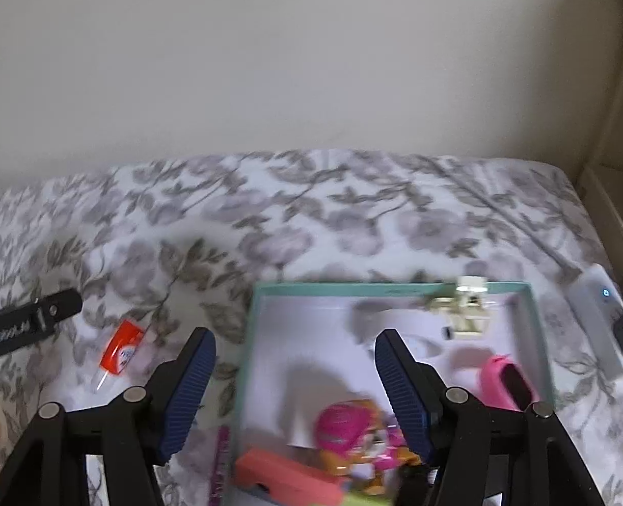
Prompt: What is the distance between the camera and the surface at (406, 19)? Measure in centimeters.
Response: 26.6

Prompt: I need the actual distance from the cream clip at pixel (468, 307) to the surface at (25, 200), not the on-screen one. Measure in centimeters.
Response: 72.1

Prompt: 40 centimeters — is the pink oval case at pixel (509, 380) closer than that to the camera?
Response: yes

Prompt: I need to know which of the teal-rimmed white box at pixel (389, 289) and the cream clip at pixel (468, 307) is farther from the camera.
Response: teal-rimmed white box

Prompt: Which one is less deep in the scene, the coral block at pixel (287, 477) or the surface at (25, 200)?
Response: coral block at pixel (287, 477)

Prompt: What's the camera depth reading for the surface at (496, 397)? Measure in centimeters.
Response: 16.4

